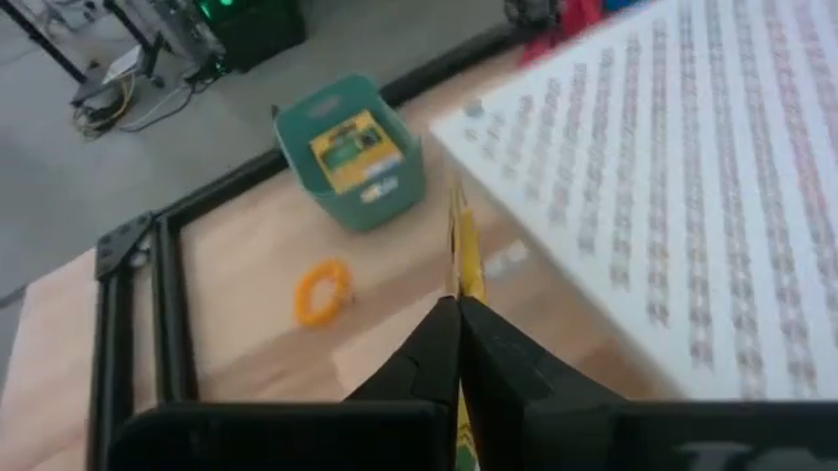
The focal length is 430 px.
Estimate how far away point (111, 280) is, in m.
0.41
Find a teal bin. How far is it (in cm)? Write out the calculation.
Position in the image: (394, 190)
Edges: (302, 185), (404, 124)
Span in the image = √((404 - 302)² + (185 - 124)²) = 119 px
True span ≈ 10.7 cm
Distance from the camera = focal length · true span / span in the image = 430 · 10.7 / 119 = 38.7 cm
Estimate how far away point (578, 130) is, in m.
0.20
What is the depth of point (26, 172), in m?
2.66
